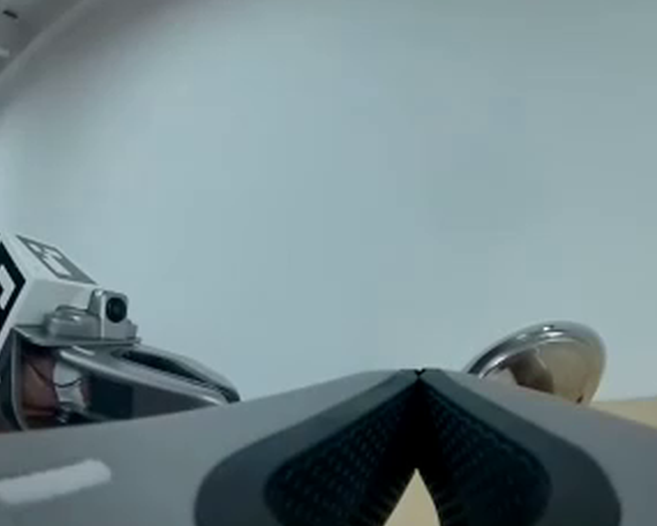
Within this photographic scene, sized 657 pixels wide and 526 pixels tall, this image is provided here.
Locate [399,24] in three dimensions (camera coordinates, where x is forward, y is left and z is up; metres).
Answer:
(0.928, -0.196, 0.755)

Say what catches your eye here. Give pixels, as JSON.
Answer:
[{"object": "lid", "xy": [545, 358]}]

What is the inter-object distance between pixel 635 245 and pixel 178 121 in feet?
5.685

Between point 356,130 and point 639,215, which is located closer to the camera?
point 639,215

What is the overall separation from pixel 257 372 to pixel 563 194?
44.46 inches

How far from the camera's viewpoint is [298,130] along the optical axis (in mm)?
1130

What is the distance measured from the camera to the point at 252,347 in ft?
4.139

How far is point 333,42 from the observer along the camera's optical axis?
41.50 inches

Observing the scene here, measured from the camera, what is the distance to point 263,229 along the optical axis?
3.991 ft

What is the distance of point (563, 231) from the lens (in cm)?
73.1

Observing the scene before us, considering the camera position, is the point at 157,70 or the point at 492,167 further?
the point at 157,70

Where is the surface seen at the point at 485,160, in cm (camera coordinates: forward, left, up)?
(82.6, -41.0, 26.9)

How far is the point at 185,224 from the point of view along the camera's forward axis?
4.683 feet

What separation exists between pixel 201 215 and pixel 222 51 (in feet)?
2.265

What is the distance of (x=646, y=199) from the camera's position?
0.606 m

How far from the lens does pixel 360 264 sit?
103.6 centimetres

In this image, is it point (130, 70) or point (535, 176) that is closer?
point (535, 176)

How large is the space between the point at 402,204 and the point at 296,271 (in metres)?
0.415
